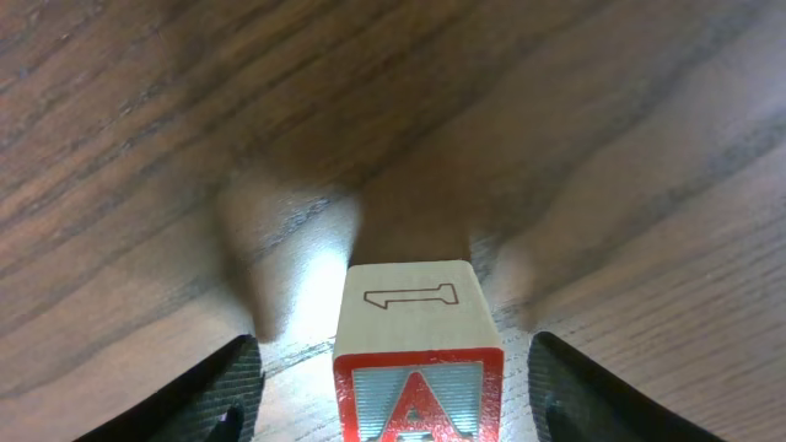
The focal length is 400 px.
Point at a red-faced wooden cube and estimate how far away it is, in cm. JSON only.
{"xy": [419, 356], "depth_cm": 6.6}
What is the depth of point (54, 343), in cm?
10.4
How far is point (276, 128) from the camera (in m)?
0.083
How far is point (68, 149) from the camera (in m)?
0.084
